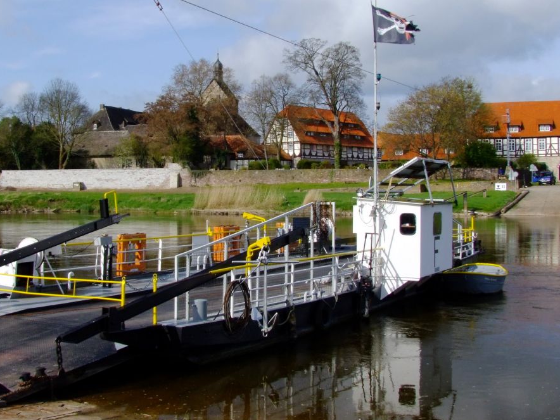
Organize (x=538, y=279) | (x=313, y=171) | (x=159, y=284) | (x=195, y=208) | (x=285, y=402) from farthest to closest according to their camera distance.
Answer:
1. (x=313, y=171)
2. (x=195, y=208)
3. (x=538, y=279)
4. (x=159, y=284)
5. (x=285, y=402)

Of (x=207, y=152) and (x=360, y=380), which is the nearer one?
(x=360, y=380)

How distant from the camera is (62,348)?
10.6 m

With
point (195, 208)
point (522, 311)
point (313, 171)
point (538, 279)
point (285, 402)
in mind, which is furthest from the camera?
point (313, 171)

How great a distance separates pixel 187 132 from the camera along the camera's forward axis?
72.5 meters

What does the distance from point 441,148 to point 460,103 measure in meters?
4.92

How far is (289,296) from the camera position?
13.6 metres

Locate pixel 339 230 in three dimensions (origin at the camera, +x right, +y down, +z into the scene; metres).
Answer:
(3.52, 1.18, 40.98)

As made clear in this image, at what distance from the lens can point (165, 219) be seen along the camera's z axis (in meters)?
50.2

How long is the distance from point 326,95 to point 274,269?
182 ft

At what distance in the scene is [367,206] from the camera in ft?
56.5

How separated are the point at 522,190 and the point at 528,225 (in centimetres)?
2026

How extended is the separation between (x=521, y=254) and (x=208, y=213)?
93.6ft

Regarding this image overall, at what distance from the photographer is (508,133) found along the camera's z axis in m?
71.6

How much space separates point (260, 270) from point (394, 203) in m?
3.86

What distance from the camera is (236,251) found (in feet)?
61.5

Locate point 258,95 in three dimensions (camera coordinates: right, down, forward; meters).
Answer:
(-2.56, -13.16, 78.27)

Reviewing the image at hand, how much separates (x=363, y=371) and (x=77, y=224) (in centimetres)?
3573

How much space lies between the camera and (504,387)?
460 inches

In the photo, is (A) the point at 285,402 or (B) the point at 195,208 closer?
(A) the point at 285,402

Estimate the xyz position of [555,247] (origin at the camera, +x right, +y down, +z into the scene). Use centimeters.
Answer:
(1313, 175, 3346)

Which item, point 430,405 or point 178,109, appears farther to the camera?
point 178,109

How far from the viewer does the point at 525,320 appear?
17.3 m
